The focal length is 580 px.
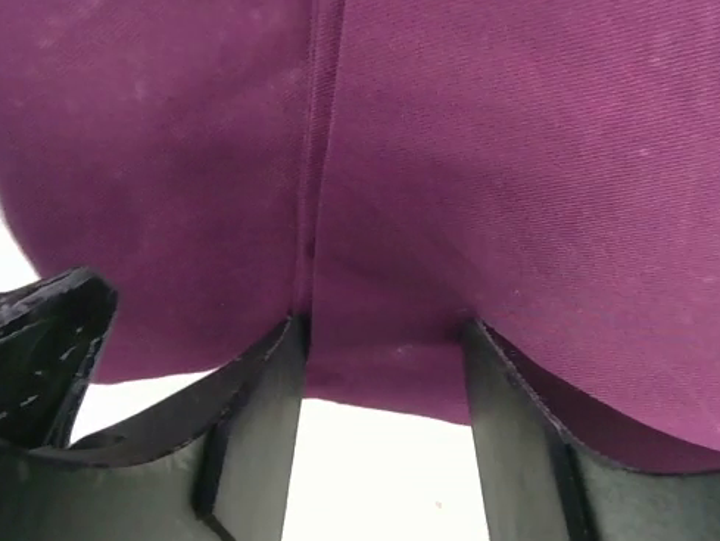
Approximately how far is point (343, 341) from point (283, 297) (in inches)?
0.76

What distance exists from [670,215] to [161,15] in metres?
0.113

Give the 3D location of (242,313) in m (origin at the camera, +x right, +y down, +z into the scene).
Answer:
(-0.031, 0.011, 0.154)

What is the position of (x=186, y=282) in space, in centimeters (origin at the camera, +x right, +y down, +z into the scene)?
(-4.4, 0.3, 15.1)

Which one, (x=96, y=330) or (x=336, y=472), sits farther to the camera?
(x=336, y=472)

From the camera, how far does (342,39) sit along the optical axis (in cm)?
11.1

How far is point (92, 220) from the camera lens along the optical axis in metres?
0.142

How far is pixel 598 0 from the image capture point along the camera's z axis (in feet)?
0.329

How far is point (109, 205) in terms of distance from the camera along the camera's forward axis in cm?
14.1

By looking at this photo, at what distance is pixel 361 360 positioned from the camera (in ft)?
0.508

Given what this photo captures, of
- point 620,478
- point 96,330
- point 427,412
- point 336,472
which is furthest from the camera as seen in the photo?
point 336,472

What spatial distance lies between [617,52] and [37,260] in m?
0.141

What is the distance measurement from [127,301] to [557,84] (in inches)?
4.60

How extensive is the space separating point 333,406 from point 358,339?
0.051 m

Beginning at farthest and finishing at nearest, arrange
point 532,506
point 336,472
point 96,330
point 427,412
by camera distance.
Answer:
point 336,472 > point 427,412 > point 96,330 > point 532,506

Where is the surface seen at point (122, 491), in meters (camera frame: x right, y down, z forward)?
(-0.019, 0.018, 0.047)

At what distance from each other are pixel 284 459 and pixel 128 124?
0.262 ft

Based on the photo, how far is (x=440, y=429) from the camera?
0.194 meters

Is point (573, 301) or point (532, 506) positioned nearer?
point (532, 506)

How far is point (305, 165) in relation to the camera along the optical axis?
12.9 centimetres

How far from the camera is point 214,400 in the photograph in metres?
0.093

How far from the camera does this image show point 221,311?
0.154 meters

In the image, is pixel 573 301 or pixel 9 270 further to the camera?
pixel 9 270
